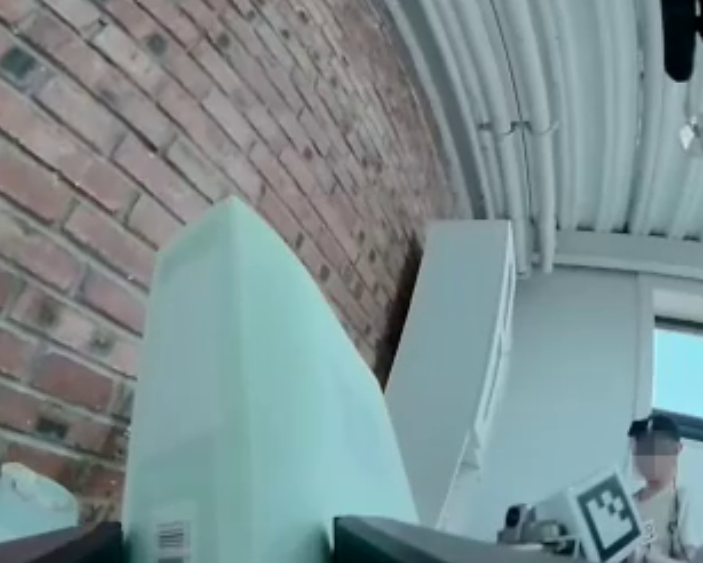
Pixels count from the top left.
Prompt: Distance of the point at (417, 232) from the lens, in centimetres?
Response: ~131.6 centimetres

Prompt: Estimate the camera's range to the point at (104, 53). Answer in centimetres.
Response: ~33.9 centimetres

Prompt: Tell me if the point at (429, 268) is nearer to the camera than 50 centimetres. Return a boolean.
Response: False

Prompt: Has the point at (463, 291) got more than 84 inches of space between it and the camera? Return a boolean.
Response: False

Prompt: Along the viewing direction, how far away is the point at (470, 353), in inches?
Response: ~36.7 inches

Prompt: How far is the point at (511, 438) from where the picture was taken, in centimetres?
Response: ~172.3 centimetres

